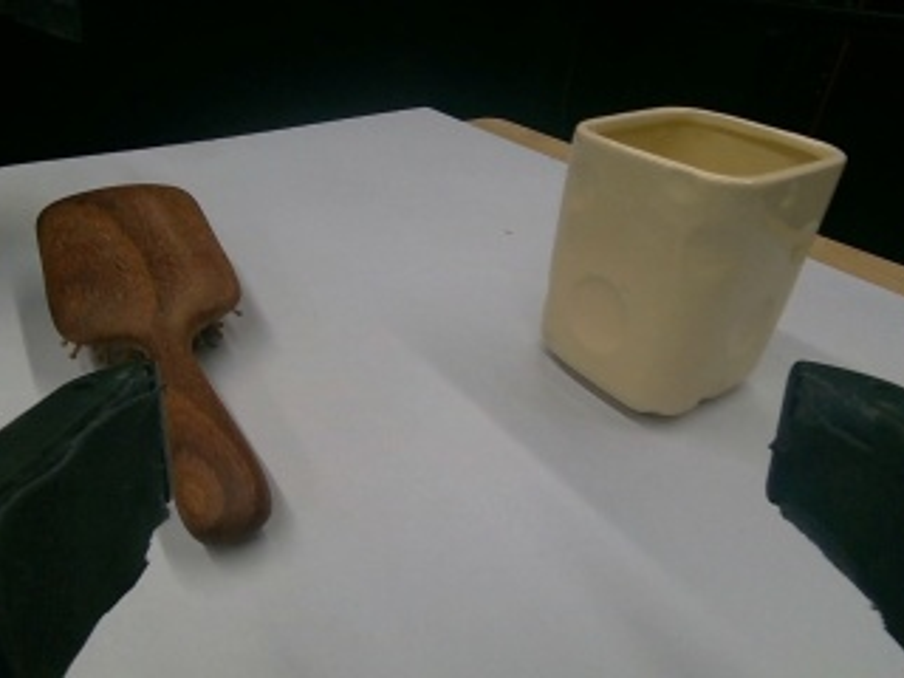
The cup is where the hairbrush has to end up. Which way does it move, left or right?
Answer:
right
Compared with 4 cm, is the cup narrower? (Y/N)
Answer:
N
